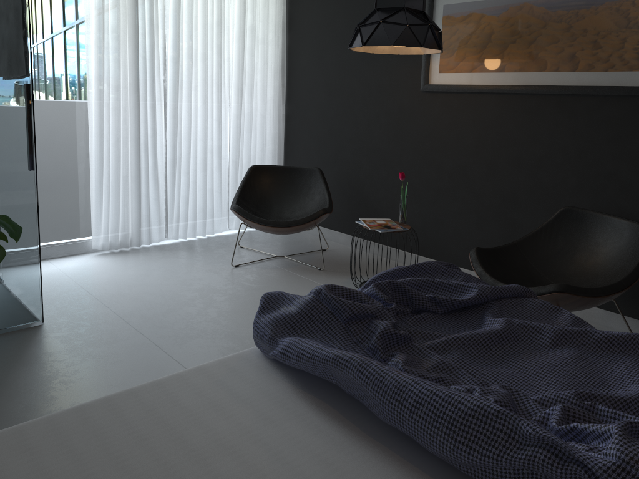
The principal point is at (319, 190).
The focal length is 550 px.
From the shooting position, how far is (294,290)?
3632 mm

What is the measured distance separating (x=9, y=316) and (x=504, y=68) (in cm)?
322

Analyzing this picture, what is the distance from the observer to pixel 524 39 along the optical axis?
344 cm

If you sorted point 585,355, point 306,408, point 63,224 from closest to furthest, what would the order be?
point 306,408 < point 585,355 < point 63,224

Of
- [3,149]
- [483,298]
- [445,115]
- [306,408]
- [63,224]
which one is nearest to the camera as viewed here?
[306,408]

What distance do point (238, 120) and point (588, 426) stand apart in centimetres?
418

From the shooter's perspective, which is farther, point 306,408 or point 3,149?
point 3,149

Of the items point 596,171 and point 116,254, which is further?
point 116,254

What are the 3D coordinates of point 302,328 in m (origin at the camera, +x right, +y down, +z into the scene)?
(-0.05, 0.42, 1.69)

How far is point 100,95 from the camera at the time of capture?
13.3ft

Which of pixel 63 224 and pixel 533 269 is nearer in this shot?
pixel 533 269

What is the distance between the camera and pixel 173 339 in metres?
2.84

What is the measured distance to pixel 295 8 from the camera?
5.04 metres

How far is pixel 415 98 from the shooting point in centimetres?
411

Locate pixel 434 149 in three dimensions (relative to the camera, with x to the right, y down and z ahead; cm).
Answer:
(84, -30, 402)

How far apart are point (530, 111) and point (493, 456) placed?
109 inches

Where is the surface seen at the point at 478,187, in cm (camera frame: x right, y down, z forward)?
(109, -2, 377)

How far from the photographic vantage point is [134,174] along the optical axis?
4.37m

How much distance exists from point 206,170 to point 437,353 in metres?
3.45

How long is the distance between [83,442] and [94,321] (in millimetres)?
1863

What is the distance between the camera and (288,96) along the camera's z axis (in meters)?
5.22

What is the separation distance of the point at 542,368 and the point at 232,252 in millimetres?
3186

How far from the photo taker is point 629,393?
143 cm
